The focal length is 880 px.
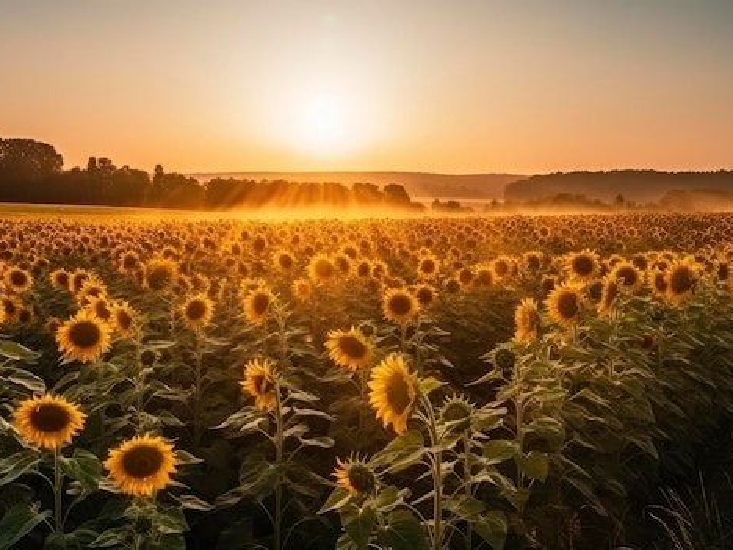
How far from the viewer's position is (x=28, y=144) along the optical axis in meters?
73.4

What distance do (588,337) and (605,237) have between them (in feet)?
52.2

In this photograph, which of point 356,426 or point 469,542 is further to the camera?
point 356,426

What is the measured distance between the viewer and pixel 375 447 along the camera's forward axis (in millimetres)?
6458

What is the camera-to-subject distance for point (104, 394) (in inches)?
217

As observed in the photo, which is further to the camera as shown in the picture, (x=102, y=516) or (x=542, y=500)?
(x=542, y=500)

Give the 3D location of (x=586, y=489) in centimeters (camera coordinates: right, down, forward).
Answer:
(135, 132, 552)

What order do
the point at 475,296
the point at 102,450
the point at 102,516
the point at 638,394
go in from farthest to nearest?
1. the point at 475,296
2. the point at 638,394
3. the point at 102,450
4. the point at 102,516

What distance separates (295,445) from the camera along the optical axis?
6532 mm

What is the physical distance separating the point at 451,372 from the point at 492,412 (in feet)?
18.1

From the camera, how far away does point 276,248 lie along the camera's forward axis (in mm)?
15080

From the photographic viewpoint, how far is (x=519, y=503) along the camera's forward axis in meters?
4.61

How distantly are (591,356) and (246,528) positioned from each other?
284 cm

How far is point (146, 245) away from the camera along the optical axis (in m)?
16.5

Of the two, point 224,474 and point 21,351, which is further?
point 224,474

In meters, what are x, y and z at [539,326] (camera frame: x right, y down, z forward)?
(1.28, 0.38, 6.64)

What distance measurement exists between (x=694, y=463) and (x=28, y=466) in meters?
6.12

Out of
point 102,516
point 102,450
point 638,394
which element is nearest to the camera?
point 102,516

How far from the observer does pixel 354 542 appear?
12.3ft

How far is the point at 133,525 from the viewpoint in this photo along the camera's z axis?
3938 mm

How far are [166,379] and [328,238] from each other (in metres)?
9.99

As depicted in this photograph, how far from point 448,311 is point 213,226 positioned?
15343 millimetres

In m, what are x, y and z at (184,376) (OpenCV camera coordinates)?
(-1.56, 0.87, 7.47)
